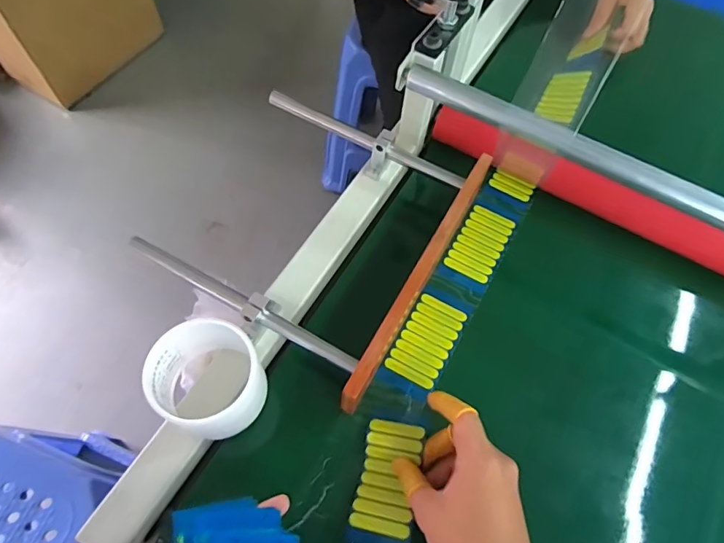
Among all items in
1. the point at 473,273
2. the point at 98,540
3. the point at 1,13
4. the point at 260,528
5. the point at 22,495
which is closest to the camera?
the point at 260,528

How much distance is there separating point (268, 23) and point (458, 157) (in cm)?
153.8

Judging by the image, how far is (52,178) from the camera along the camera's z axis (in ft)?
5.115

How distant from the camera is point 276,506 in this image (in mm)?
343

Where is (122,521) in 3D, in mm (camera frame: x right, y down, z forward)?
(-192, 200, 371)

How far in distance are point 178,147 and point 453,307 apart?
148.7 centimetres

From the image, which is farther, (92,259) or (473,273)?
(92,259)

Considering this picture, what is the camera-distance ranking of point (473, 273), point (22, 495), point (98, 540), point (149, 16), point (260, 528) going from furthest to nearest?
point (149, 16), point (22, 495), point (473, 273), point (98, 540), point (260, 528)

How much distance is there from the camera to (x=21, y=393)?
3.888ft

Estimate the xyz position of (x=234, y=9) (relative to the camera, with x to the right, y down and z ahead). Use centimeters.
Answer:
(-48.4, -99.8, 186.2)

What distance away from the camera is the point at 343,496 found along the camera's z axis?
40.1 centimetres

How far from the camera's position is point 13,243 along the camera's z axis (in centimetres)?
138.4

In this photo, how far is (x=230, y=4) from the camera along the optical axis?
186.5 cm

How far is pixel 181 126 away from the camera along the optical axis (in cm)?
172.5

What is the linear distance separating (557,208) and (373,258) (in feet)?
0.794

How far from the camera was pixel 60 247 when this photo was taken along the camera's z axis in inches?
55.93

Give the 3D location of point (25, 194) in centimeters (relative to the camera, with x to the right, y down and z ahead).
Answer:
(-104.3, -23.7, 149.4)

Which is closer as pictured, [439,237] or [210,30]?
[439,237]

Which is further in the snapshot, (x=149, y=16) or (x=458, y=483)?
(x=149, y=16)

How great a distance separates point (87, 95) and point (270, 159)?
2.541ft

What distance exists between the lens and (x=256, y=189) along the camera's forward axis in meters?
1.503

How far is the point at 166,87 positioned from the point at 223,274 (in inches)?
29.97

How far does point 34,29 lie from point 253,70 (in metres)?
0.670
